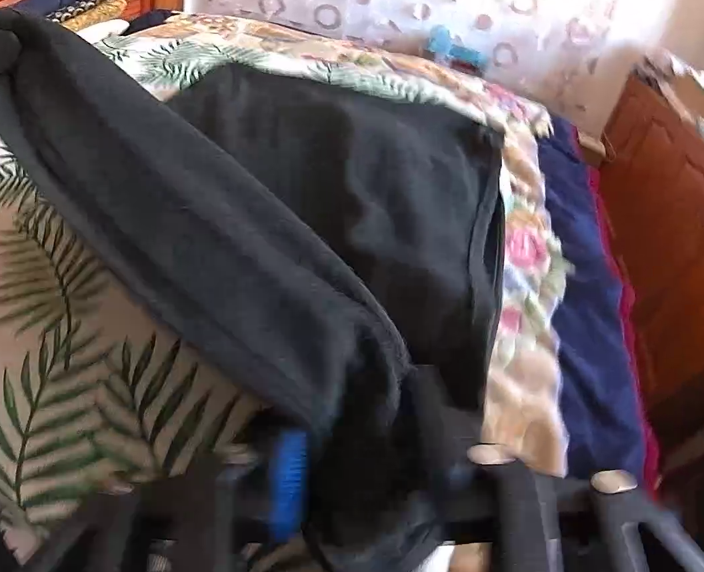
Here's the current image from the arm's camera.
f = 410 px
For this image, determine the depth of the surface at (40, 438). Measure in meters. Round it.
0.12 m
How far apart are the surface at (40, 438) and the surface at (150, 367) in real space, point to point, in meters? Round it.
0.06 m
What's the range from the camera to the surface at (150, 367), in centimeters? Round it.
15 cm
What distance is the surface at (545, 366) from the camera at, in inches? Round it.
20 in
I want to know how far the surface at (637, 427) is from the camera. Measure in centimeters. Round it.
45 cm
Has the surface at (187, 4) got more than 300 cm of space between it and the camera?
no
